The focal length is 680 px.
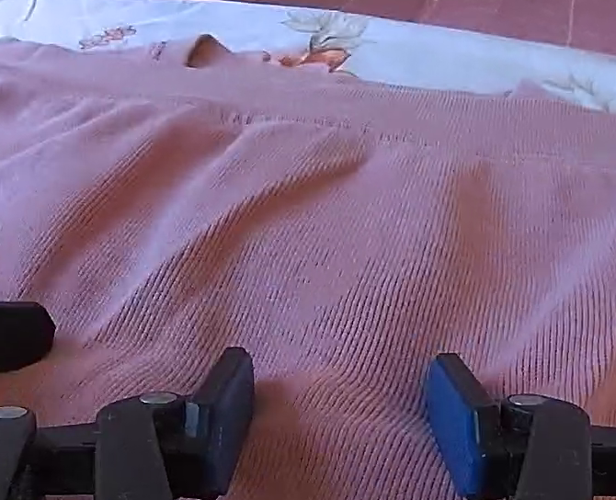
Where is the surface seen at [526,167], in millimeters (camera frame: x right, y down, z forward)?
(64, -24, 195)

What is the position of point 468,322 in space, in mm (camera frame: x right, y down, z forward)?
(35, 16, 147)

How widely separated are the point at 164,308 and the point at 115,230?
0.04m

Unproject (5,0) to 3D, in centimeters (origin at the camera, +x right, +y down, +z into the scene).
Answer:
(-21.0, -16.7, 41.8)

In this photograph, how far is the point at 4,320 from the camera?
136mm

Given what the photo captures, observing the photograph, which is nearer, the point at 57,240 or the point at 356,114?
the point at 57,240

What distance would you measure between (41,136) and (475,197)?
0.494ft

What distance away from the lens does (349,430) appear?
0.12 meters

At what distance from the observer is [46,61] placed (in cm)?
28.2

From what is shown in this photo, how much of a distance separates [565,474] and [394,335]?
7.1 cm

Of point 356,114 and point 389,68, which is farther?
point 389,68

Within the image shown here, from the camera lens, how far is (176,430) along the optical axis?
95mm

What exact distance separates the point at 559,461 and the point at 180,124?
172 millimetres

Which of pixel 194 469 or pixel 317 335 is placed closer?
pixel 194 469

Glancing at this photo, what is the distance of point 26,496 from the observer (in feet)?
0.25

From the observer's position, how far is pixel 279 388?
0.437ft

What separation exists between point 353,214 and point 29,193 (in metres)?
0.11

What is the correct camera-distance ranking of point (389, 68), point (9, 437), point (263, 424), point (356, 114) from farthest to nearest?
point (389, 68), point (356, 114), point (263, 424), point (9, 437)

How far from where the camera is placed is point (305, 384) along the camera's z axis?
5.28 inches

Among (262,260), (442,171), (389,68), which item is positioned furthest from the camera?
(389,68)

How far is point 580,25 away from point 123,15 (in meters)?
1.02

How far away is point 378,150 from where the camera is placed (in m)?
0.20

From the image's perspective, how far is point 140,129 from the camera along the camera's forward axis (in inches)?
8.56
